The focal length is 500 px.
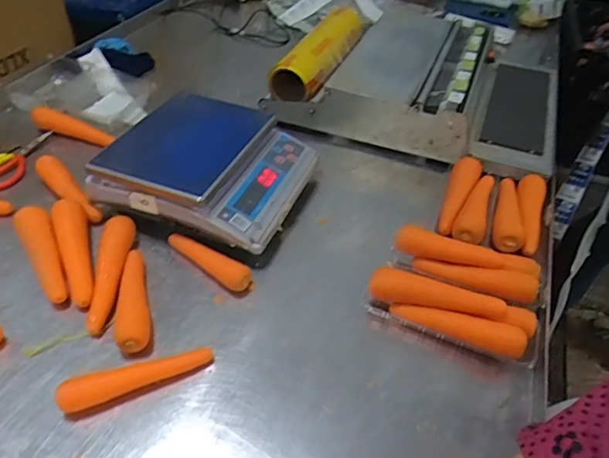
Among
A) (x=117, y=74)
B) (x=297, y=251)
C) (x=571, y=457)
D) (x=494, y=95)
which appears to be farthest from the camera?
(x=494, y=95)

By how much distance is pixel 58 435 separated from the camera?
56.8 cm

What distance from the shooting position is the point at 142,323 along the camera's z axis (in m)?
0.66

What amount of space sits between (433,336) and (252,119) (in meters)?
0.53

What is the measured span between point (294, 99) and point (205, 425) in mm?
717

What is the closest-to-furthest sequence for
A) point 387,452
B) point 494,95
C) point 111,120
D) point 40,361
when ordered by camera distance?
1. point 387,452
2. point 40,361
3. point 111,120
4. point 494,95

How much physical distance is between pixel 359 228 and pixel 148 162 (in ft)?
1.25

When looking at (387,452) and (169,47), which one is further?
(169,47)

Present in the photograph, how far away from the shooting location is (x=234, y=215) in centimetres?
76.5

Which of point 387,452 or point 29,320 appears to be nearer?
point 387,452

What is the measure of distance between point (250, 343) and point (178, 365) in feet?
0.32

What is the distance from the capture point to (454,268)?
0.74m

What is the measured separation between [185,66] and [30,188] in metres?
0.96

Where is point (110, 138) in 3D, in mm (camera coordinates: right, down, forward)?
(-388, -182, 993)

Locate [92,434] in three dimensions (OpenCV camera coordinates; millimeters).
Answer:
(-244, 236, 571)

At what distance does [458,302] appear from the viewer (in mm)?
671

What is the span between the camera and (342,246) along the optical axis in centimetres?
83.1

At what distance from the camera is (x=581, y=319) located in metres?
1.87

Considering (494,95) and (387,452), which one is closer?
(387,452)

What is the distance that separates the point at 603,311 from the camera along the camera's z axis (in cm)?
185.5

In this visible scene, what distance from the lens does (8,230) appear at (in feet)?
2.61

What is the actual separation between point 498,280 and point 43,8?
1105 mm

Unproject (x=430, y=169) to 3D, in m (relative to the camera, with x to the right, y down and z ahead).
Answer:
(0.257, -0.121, 1.016)
